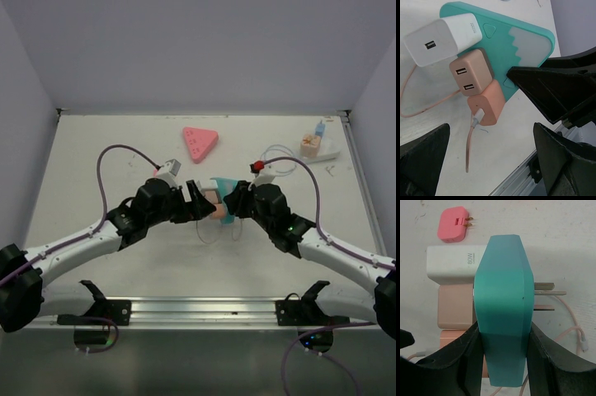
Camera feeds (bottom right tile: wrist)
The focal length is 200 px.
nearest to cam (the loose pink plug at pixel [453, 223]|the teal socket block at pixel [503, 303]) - The teal socket block.
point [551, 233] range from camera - 295 millimetres.
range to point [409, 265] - 414 millimetres.
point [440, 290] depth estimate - 173 millimetres.
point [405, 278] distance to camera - 411 millimetres.
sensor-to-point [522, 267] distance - 107 millimetres.
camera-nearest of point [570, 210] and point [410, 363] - Point [410, 363].
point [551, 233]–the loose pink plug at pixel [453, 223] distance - 181 millimetres.
